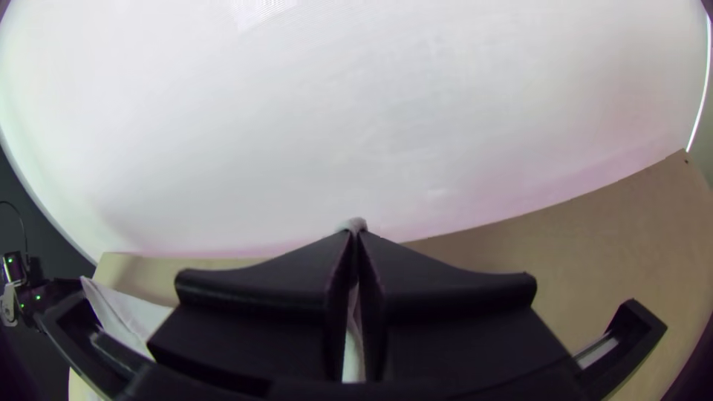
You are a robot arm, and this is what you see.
Question: Which of the two, point column 391, row 162 or point column 472, row 125, is further from the camera?
Answer: Point column 391, row 162 is the more distant one.

Question: Which of the two, point column 503, row 145 or point column 434, row 224, is further from the camera?
Answer: Point column 434, row 224 is the more distant one.

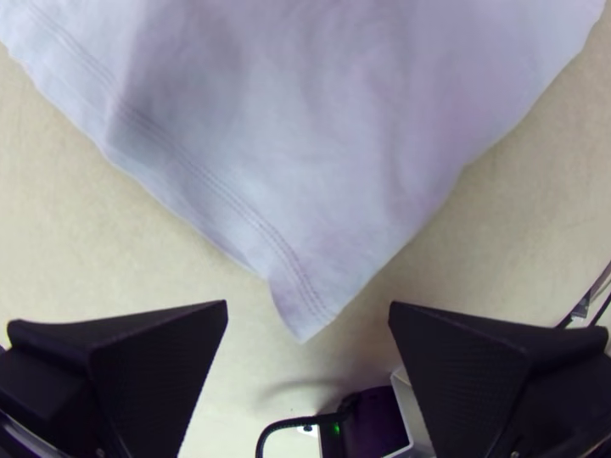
Question: Which of the two, point column 240, row 130 or point column 294, row 365, is further from the camera?
Answer: Point column 294, row 365 is the more distant one.

Question: Which of the two, point column 265, row 309 or point column 397, row 331, is further from the camera?
Answer: Point column 265, row 309 is the more distant one.

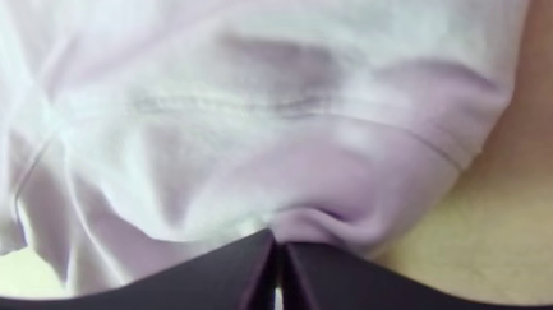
Question: Which of the two, point column 401, row 243 or point column 335, row 52, is further from the camera?
Answer: Point column 401, row 243 is the more distant one.

Question: Which of the two, point column 259, row 152 or point column 300, row 273, is further from the camera?
Answer: Point column 259, row 152 is the more distant one.

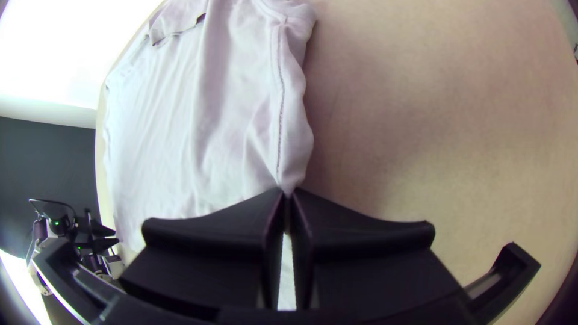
Question: Which of the two, point column 421, row 114 or point column 332, row 123, is further from the camera?
Answer: Point column 332, row 123 is the more distant one.

Question: Which of the two, point column 255, row 40 or point column 432, row 53, is further from the camera?
Answer: Point column 255, row 40 is the more distant one.

